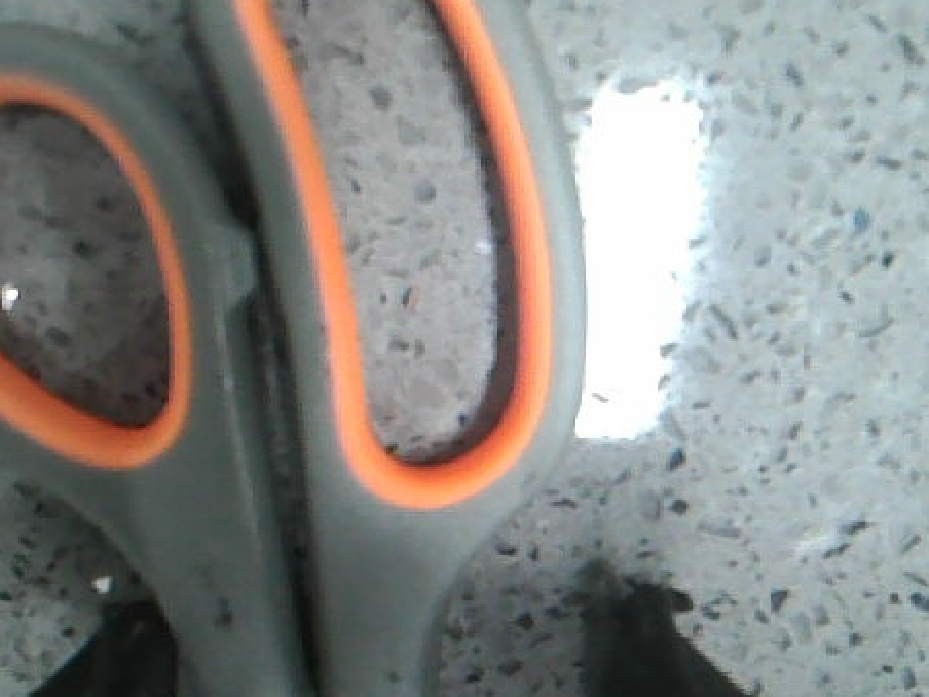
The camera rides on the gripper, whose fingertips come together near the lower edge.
Check the distance from my fingertips to the scissors. 9 mm
